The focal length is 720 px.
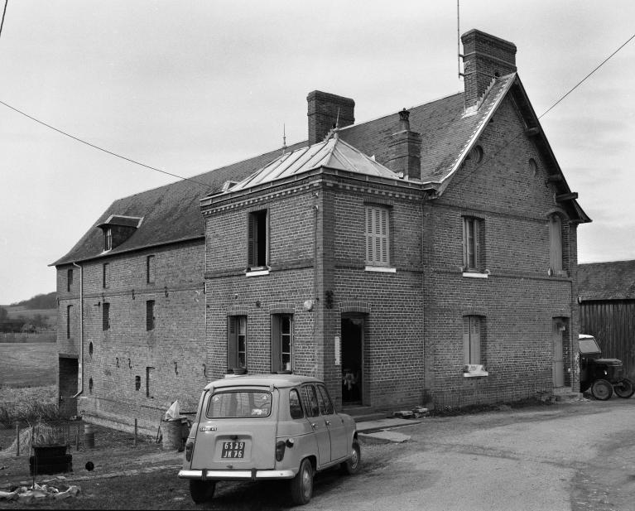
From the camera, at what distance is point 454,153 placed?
72.5 ft

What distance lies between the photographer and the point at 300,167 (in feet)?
68.6

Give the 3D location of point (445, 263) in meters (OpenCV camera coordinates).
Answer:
(3.82, 0.25, 21.28)

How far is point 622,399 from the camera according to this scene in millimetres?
24938

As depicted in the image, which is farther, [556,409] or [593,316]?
[593,316]

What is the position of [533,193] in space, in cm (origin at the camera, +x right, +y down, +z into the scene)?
(738, -212, 2444)

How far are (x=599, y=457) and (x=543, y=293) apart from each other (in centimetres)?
1115

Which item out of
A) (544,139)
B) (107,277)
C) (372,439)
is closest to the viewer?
(372,439)

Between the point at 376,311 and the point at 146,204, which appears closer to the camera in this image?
the point at 376,311

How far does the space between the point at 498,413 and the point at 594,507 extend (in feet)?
34.2

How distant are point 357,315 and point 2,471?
9.29 m

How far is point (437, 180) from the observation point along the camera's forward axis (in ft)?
68.8

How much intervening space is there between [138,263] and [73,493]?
71.9ft

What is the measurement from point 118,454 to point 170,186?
69.5 ft

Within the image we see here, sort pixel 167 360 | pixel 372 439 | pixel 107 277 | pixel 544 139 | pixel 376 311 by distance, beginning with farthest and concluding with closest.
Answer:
pixel 107 277, pixel 167 360, pixel 544 139, pixel 376 311, pixel 372 439

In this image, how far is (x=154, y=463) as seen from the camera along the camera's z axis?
14211 mm

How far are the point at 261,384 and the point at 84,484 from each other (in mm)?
3712

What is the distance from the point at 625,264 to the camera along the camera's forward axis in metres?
34.3

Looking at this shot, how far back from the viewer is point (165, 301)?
29.5 m

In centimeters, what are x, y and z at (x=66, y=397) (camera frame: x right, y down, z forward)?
(-1326, 749, 3784)

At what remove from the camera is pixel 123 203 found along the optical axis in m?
42.0

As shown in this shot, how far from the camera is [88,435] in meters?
25.0

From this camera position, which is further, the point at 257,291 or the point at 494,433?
the point at 257,291
